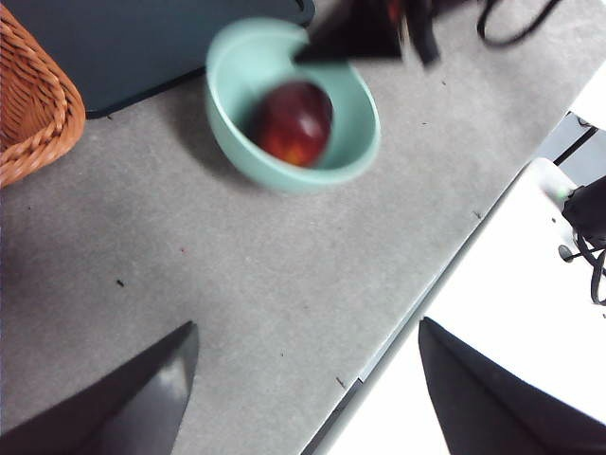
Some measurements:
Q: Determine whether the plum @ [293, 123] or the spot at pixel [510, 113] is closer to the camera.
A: plum @ [293, 123]
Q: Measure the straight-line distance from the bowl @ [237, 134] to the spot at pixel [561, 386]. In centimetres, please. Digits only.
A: 34.3
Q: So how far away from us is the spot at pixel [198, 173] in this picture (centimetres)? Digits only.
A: 31.7
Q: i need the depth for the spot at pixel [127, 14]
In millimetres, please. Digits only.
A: 342
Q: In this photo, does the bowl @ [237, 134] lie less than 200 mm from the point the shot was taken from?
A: nope
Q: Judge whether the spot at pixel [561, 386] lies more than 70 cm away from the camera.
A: nope
